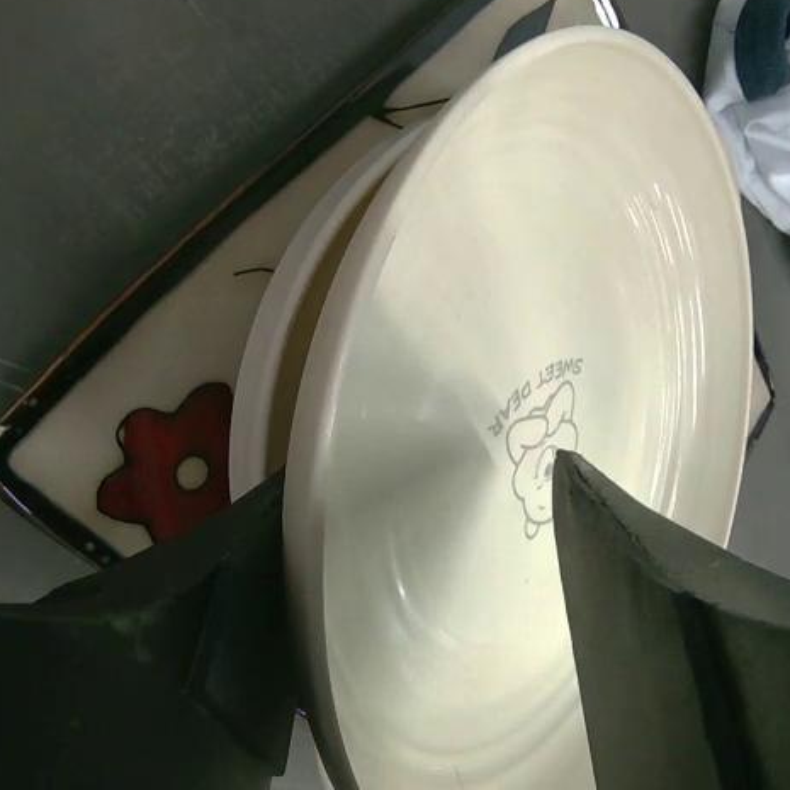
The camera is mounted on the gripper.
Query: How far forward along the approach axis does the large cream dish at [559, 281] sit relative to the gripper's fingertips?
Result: 5.9 cm
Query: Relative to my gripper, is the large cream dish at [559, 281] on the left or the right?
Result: Right
